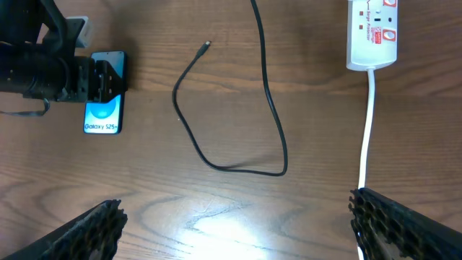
[request] In OpenGL-style texture coordinates with v = 0 at the bottom of the image, which has the smaller v, the phone @ (103, 114) or the outlet @ (372, 14)?
[reply] The phone.
[request] With pixel columns counted from the left edge, is the centre column minus the phone @ (103, 114)'s column positive or negative?
[reply] Positive.
[request] Seen from the camera, would moving leftward make the gripper's sideways miss of the phone @ (103, 114) worse?
[reply] No.
[request] Would shoving the outlet @ (372, 14) rightward bring it closer to the middle of the picture?
[reply] No.
